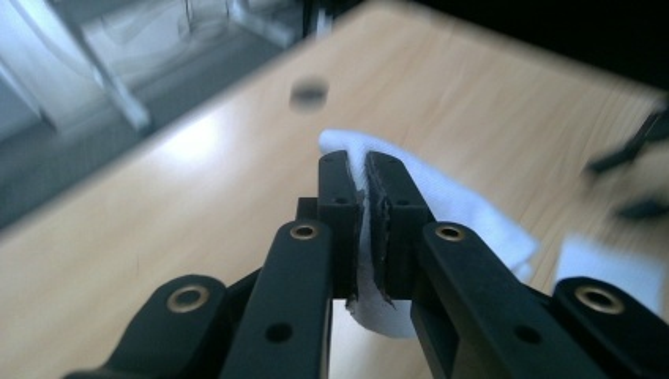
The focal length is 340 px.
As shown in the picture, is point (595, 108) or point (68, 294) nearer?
point (68, 294)

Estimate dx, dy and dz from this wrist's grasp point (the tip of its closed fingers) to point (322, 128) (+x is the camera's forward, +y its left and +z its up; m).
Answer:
(0.292, 0.019, 0.066)

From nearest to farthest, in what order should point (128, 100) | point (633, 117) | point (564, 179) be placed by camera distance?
point (564, 179), point (633, 117), point (128, 100)

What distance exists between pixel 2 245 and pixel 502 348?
45.3 centimetres

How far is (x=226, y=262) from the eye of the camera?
1.011 ft

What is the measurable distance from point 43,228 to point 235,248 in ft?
0.67

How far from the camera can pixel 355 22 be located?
20.86 inches

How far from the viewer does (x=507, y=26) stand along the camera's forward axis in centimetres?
70.0

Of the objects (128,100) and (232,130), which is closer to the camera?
(232,130)

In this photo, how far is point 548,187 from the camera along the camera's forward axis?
333 millimetres

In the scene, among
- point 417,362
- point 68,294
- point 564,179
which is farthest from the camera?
point 564,179

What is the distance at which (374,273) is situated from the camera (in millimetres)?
94

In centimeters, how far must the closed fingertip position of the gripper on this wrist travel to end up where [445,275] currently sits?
5.1

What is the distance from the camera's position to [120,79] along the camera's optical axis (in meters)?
1.51

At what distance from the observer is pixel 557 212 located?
12.44 inches

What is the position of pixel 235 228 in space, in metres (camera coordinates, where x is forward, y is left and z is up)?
(0.329, 0.095, -0.037)

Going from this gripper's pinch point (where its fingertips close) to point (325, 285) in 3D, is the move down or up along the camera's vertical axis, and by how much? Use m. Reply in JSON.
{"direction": "down", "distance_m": 0.022}

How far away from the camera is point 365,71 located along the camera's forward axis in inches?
18.00

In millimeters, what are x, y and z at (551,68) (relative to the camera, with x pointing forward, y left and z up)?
(437, -279, 156)

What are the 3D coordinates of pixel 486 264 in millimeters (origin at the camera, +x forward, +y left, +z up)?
(65, -29, -14)

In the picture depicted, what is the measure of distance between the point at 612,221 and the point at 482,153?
0.13 metres

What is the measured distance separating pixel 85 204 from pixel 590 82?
0.60 meters

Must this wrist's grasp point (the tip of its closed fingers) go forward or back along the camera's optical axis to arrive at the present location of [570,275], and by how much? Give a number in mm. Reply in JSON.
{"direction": "forward", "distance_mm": 173}

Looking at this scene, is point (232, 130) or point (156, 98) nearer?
point (232, 130)

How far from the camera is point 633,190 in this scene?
1.065 feet

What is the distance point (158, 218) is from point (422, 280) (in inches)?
12.84

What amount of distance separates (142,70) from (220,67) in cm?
34.4
